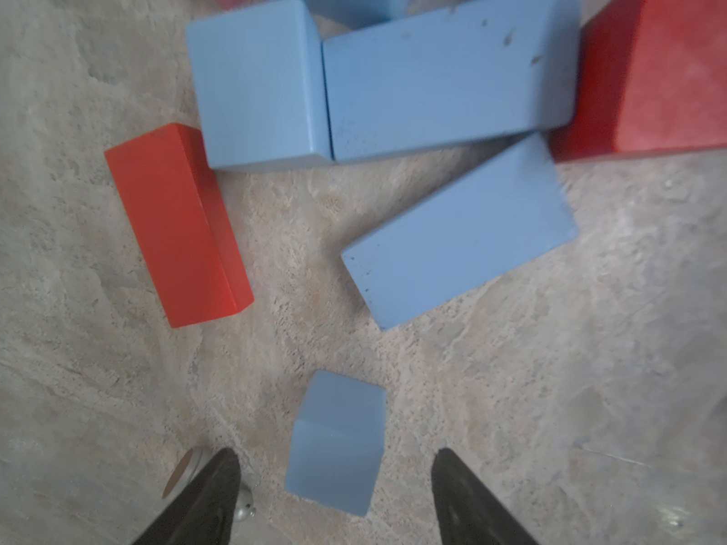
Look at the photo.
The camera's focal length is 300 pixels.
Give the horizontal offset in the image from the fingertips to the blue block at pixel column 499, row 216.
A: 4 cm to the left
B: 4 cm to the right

B

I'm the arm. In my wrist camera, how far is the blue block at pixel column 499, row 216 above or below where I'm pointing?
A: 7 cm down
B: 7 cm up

B

